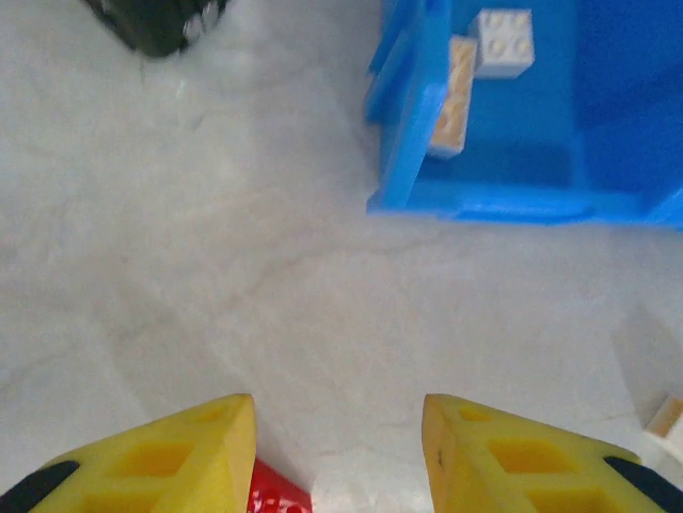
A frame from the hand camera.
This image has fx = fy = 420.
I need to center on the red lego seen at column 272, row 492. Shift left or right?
I'd say left.

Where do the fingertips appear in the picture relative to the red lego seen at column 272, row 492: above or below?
The fingertips appear above the red lego seen at column 272, row 492 in the picture.

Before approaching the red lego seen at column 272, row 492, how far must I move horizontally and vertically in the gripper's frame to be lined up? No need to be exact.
It's 1 inch to the left and 6 inches down.

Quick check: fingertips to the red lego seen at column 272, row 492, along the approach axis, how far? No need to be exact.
It's 3 inches.

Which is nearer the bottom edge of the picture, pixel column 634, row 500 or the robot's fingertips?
Pixel column 634, row 500 is closer to the bottom edge than the robot's fingertips.

